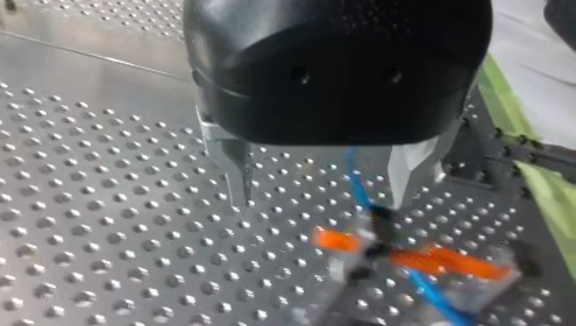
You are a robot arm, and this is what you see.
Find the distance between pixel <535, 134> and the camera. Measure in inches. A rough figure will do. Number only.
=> 18
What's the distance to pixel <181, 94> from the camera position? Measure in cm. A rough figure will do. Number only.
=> 36
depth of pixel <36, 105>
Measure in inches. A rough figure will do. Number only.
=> 12
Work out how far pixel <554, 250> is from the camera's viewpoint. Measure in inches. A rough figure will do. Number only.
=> 13
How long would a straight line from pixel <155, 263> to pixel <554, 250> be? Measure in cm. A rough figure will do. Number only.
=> 30
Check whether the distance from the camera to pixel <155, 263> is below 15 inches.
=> Yep
